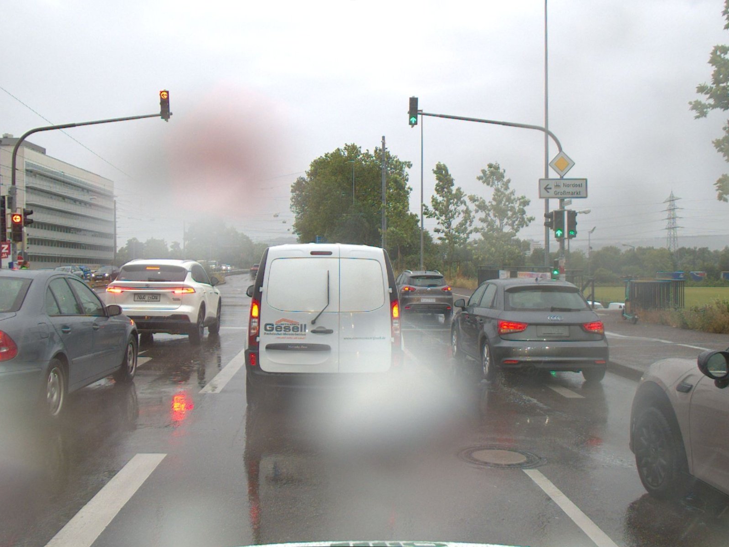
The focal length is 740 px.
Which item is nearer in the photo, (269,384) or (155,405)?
(269,384)

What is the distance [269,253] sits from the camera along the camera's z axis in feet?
25.1

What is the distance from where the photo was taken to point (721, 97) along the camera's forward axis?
56.6 ft

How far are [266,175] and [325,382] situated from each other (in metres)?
2.13

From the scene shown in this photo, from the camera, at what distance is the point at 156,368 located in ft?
46.0

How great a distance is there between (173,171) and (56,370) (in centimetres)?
813

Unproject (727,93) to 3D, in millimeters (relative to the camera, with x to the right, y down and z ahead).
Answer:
(8327, -3921, 17000)

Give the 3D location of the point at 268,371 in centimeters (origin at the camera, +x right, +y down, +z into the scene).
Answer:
(-99, 96, 759)

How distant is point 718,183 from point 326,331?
14194mm

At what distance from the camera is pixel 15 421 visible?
5986mm

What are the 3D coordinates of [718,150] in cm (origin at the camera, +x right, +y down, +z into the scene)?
(879, -292, 1844)

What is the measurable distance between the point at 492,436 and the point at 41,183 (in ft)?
59.0

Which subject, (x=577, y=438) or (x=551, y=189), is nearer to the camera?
(x=577, y=438)

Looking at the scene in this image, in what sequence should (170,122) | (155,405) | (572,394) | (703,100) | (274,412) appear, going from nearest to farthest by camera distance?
(274,412)
(572,394)
(155,405)
(703,100)
(170,122)

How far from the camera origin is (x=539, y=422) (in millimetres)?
9607

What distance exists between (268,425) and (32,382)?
229 centimetres

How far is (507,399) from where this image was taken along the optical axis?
9787mm

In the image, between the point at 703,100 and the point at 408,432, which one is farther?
the point at 703,100

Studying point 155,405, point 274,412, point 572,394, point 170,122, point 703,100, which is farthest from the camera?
point 170,122

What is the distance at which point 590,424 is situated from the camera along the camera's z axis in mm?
9707

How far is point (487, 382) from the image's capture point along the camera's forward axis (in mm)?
9957

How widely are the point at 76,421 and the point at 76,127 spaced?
18446 millimetres

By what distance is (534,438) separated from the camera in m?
9.70
